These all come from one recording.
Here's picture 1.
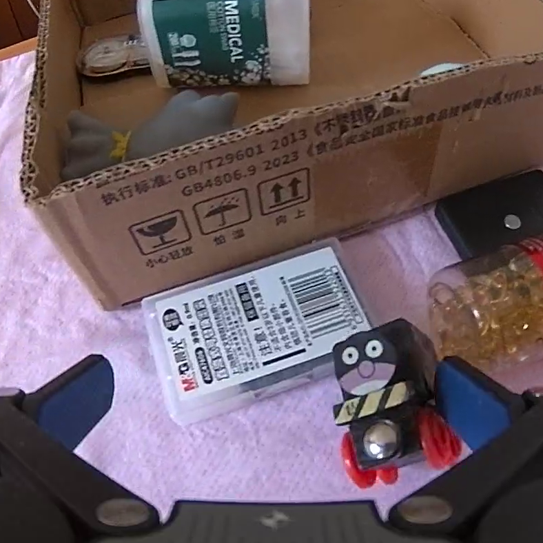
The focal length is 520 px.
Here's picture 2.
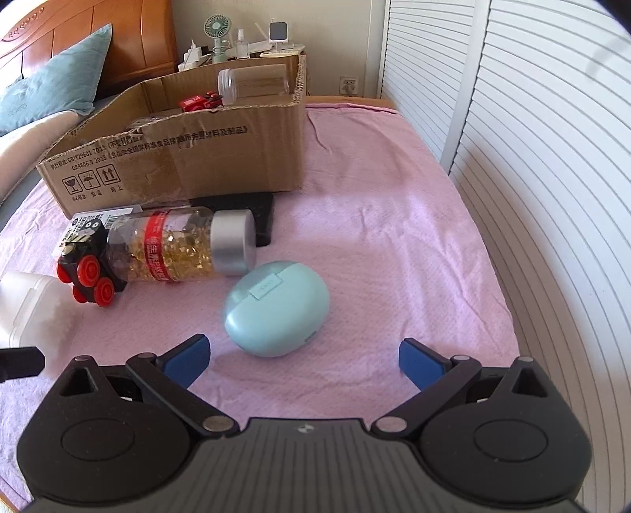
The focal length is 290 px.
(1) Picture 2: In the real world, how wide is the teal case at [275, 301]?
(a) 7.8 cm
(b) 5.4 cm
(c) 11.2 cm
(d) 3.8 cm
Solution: b
